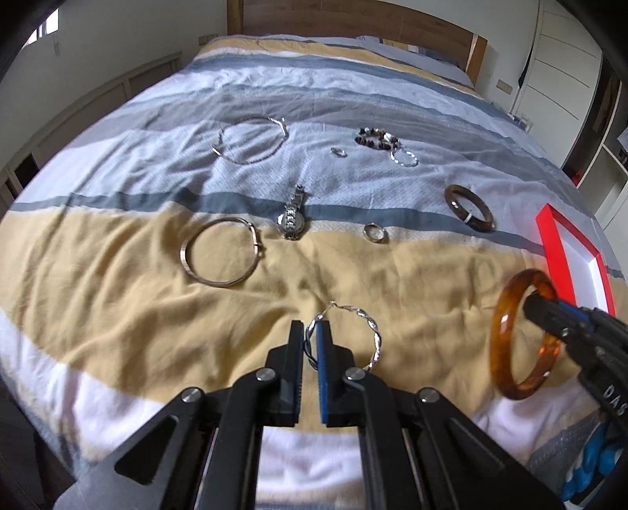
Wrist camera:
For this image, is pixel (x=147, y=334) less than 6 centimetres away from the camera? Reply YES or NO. NO
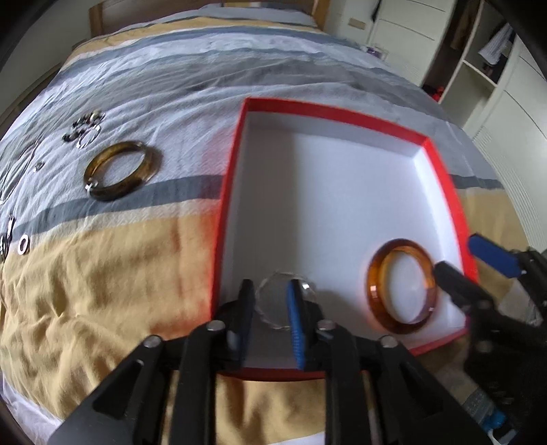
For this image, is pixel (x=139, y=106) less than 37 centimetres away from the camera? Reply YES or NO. YES
